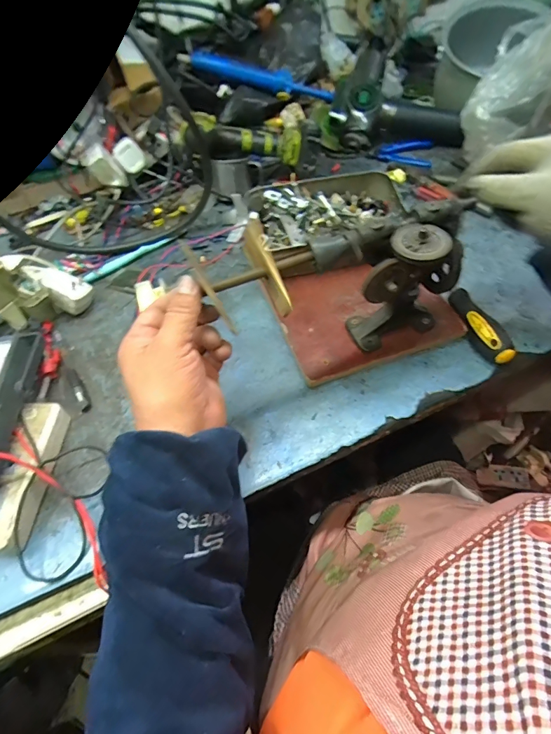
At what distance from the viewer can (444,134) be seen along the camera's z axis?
2.306ft

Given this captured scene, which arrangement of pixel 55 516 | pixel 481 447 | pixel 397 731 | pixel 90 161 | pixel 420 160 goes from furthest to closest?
pixel 481 447
pixel 420 160
pixel 90 161
pixel 55 516
pixel 397 731

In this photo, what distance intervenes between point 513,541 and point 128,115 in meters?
0.72

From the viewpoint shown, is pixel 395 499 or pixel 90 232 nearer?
pixel 395 499

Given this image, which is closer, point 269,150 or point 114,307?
point 114,307

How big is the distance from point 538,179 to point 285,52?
1.919 feet

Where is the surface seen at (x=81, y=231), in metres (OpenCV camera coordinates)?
(-0.308, -0.216, 0.638)

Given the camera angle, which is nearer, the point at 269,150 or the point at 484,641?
the point at 484,641

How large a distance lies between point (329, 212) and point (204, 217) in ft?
0.70

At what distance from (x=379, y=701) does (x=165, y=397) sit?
0.683 ft

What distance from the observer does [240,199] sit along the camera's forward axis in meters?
0.60

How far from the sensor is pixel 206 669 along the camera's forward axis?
9.94 inches

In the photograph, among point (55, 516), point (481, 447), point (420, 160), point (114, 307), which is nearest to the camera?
point (55, 516)

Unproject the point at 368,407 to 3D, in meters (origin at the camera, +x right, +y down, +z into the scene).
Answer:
(0.101, 0.045, 0.436)

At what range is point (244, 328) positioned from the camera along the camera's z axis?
51.4 cm

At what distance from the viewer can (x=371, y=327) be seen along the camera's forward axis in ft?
1.49

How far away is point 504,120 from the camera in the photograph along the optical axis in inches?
21.96

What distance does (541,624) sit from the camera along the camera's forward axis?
0.555 feet

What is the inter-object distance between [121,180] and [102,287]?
0.634 feet

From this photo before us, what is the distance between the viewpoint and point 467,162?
2.091 ft

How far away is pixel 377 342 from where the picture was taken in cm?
46.1

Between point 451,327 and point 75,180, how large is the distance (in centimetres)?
60.3

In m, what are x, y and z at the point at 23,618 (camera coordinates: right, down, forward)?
(-0.233, 0.233, 0.370)
